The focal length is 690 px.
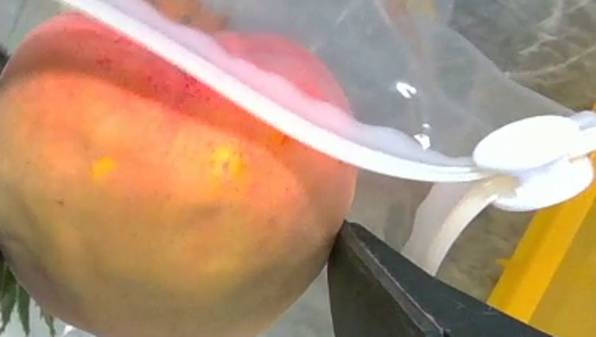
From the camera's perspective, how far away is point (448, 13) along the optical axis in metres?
0.403

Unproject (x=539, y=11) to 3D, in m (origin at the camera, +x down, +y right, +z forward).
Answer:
(-0.088, 0.134, 0.408)

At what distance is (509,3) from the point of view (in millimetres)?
407

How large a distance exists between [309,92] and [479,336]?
0.180ft

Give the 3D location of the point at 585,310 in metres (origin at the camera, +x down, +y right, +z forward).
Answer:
(0.075, 0.151, 0.395)

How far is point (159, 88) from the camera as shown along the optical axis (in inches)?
4.58

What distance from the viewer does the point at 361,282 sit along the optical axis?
12.3 cm

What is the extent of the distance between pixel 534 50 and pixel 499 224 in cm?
10.0

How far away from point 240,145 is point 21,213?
0.042m

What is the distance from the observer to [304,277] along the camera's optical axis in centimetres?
13.6

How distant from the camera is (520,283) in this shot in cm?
33.1

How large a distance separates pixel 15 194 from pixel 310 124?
0.054 metres

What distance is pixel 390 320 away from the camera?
105mm

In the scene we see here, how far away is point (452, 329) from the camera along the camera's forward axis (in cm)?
8.9

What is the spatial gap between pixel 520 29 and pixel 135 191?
33.8 cm

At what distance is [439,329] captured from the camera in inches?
3.50

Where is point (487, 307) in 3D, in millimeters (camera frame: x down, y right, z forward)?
(19, 25, 99)

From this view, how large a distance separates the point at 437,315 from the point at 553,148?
3.8 cm
